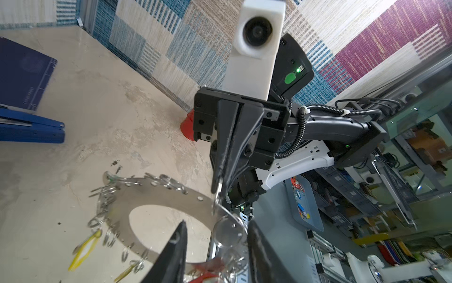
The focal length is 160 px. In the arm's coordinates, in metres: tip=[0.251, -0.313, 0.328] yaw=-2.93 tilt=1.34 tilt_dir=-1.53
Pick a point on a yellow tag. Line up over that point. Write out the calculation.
Yellow tag: pixel (84, 246)
Where the gripper would land: below the image
Error right in the image ~ -0.058 m
Error up in the image ~ 0.047 m
Image right, in the arm's axes = (cos(yaw), sin(yaw)) = (cos(-2.93), sin(-2.93)) = (-0.978, -0.210)
Image up, in the arm's axes = (-sin(yaw), cos(yaw)) = (0.210, -0.978)
Move = error right * image right + error up * image up = -0.058 * (-0.978, -0.210) + 0.047 * (0.210, -0.978) = (0.067, -0.034) m
Target = tip + move = (0.251, -0.313) + (0.067, -0.034) = (0.318, -0.347) m
Length of the move = sqrt(0.067**2 + (-0.034)**2) = 0.075 m
Lined up before moving (within 0.02 m)? 0.075 >= 0.02, so no
